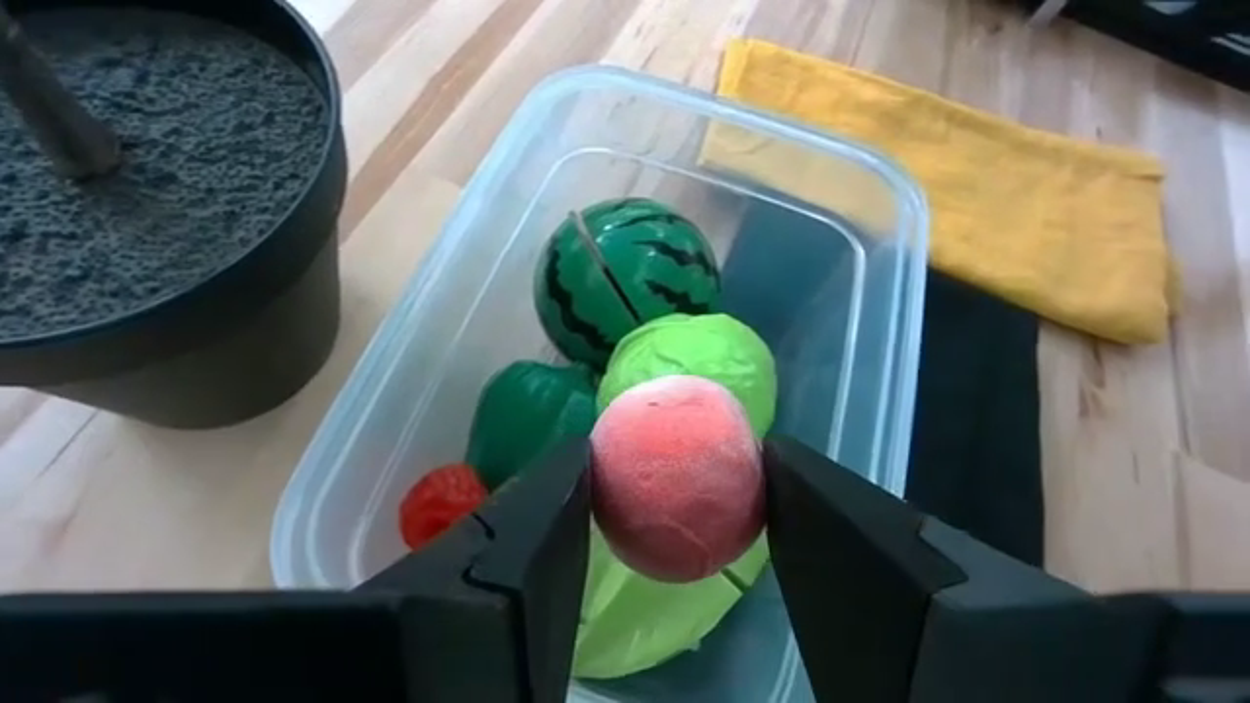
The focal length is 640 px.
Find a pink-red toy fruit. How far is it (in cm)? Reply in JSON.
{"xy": [672, 537], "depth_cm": 9.4}
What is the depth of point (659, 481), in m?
0.09
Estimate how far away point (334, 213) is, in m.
0.16
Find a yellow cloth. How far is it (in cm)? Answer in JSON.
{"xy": [977, 186], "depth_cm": 31.8}
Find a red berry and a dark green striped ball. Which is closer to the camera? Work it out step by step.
Red berry: pixel (440, 502), depth ≈ 16.8 cm
Dark green striped ball: pixel (625, 274), depth ≈ 19.1 cm
Comparison: 16.8 < 19.1
Closer: red berry
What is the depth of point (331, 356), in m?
0.23
